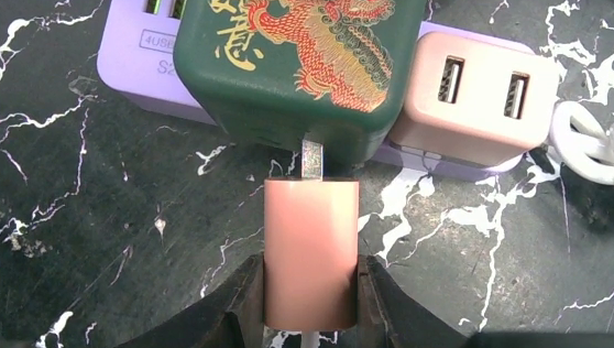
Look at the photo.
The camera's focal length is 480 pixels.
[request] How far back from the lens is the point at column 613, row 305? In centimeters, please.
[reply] 18.7
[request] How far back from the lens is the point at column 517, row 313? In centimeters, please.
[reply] 18.9
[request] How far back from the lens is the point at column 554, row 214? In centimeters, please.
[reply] 19.3
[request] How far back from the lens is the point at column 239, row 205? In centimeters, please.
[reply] 20.2
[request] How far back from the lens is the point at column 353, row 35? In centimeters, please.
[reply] 11.3
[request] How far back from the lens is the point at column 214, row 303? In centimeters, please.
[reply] 9.7
